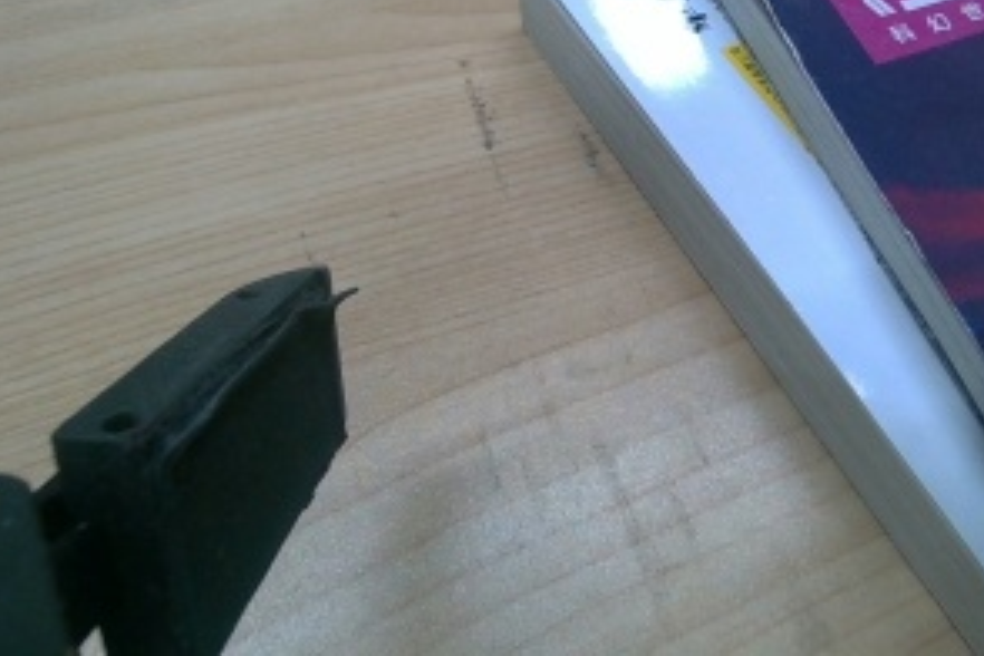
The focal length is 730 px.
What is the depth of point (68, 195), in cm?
15.6
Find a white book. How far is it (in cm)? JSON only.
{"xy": [624, 18], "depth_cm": 15.8}
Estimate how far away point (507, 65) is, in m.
0.177
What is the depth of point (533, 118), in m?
0.168
